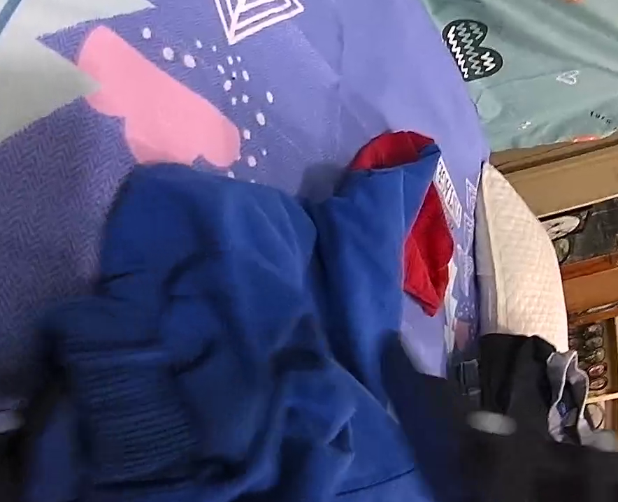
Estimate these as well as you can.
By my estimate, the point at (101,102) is 13.4 centimeters from the camera.
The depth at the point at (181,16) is 17.1 centimeters.
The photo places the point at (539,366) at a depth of 55.1 centimeters.
